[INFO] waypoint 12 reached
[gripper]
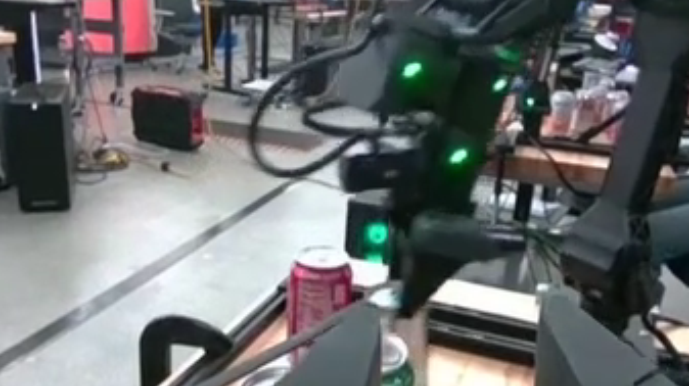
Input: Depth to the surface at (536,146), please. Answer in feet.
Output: 5.8
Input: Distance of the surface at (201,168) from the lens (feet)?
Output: 14.5
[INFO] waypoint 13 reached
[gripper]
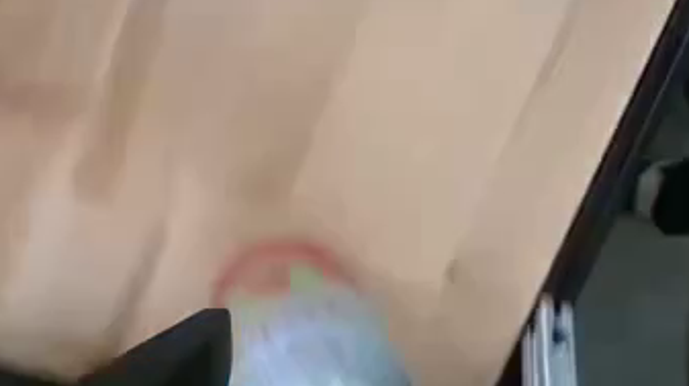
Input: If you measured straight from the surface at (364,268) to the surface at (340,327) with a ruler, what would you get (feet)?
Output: 0.4
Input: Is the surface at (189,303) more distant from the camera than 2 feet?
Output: no
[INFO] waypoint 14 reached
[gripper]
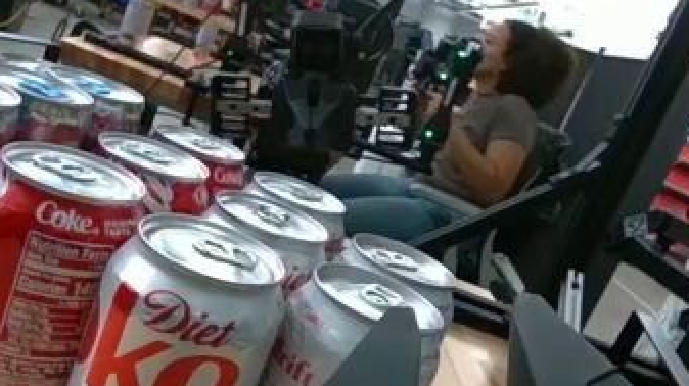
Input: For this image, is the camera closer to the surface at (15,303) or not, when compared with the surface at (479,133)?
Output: yes
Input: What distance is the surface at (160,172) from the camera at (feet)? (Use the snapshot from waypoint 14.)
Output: 1.0
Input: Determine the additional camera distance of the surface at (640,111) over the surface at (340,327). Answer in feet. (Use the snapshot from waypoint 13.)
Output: 0.4
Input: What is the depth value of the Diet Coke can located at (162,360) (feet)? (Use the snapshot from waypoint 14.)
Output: 0.7
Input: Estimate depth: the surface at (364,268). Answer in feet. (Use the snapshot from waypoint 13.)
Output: 1.1
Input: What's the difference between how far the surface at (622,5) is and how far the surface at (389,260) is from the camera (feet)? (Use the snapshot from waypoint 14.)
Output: 14.2
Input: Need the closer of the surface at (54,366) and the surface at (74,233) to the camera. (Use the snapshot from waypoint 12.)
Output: surface at (54,366)
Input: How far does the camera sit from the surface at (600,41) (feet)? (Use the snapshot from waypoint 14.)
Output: 15.6
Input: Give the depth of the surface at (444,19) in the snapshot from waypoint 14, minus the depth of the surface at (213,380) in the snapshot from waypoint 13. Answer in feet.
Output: 16.1
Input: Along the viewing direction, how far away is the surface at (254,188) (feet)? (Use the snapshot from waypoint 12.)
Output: 13.3
